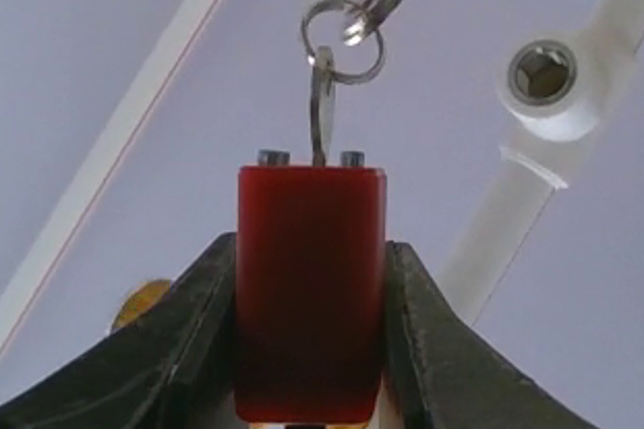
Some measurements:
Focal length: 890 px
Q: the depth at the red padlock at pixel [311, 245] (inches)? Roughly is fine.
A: Estimated at 4 in.
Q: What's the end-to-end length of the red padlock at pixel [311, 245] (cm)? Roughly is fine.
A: 3 cm or so.
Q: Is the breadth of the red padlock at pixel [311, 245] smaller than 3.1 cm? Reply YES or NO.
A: YES
